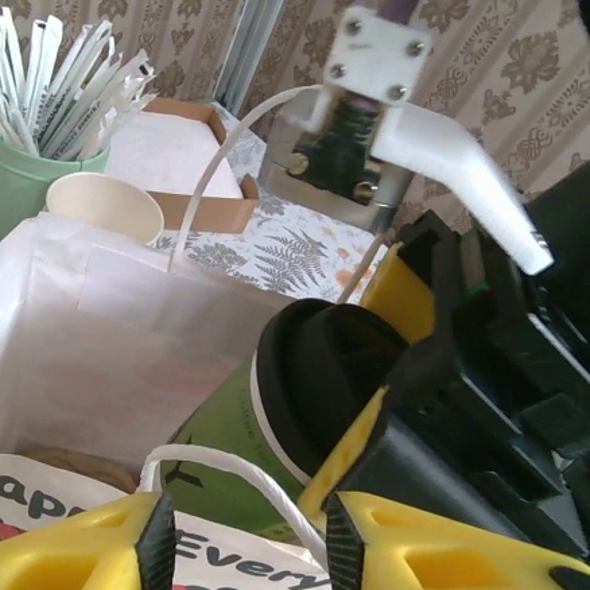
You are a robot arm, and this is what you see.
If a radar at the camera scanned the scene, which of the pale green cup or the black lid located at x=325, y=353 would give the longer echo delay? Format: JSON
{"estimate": "the pale green cup"}
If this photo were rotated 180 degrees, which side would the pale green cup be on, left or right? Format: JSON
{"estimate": "right"}
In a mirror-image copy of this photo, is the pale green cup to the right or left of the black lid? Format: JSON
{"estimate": "right"}
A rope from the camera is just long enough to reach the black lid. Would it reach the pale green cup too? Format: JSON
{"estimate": "no"}
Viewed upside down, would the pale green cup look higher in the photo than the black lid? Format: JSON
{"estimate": "no"}
